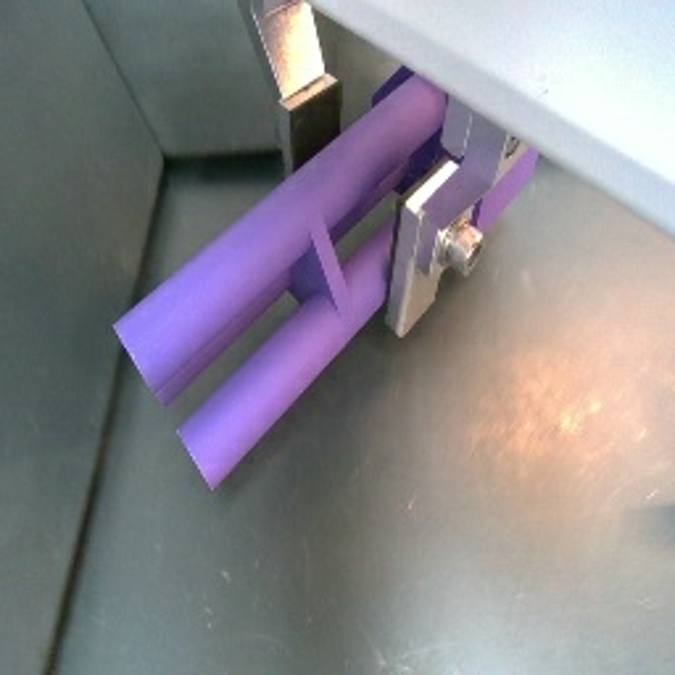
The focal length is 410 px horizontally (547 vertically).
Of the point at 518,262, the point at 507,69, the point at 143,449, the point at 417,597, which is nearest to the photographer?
the point at 507,69

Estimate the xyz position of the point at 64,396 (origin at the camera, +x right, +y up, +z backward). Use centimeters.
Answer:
(-8.4, -1.3, -12.9)

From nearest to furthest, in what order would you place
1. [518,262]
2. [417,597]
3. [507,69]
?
1. [507,69]
2. [417,597]
3. [518,262]

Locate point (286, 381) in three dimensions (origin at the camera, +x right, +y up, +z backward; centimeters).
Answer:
(-1.3, -0.9, -12.7)

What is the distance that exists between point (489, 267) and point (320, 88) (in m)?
0.090

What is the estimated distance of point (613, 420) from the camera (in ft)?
0.475

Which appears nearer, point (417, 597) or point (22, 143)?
point (417, 597)

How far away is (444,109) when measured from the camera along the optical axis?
147 millimetres

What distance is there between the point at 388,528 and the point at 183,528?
0.212ft

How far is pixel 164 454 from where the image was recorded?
0.140m

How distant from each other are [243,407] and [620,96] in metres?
0.101

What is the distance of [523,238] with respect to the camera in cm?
18.6

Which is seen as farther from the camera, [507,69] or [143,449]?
[143,449]

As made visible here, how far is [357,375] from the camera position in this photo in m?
0.154

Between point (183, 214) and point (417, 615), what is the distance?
0.160 metres

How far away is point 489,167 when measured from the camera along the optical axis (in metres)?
0.113

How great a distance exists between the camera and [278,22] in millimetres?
134

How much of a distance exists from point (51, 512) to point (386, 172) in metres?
0.128

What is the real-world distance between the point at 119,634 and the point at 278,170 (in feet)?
0.524

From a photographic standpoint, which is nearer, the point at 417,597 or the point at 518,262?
the point at 417,597

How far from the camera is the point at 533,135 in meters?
0.065

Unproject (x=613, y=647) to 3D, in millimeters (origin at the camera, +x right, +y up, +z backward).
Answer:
(79, -64, -114)

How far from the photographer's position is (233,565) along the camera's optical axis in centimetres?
12.4
